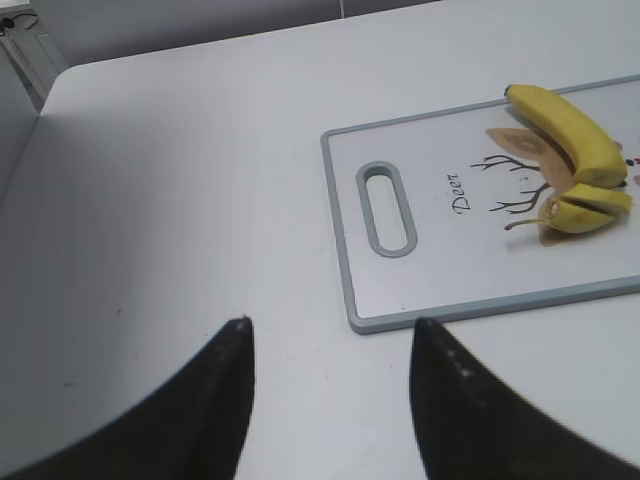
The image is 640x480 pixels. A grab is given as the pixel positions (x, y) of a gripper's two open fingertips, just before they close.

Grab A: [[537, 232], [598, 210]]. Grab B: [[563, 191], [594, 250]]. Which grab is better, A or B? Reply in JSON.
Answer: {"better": "B", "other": "finger_hits_object"}

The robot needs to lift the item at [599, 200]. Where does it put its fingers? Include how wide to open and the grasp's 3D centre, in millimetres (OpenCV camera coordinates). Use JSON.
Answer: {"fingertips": [[550, 192], [610, 249]], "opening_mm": 64, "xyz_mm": [198, -3, 381]}

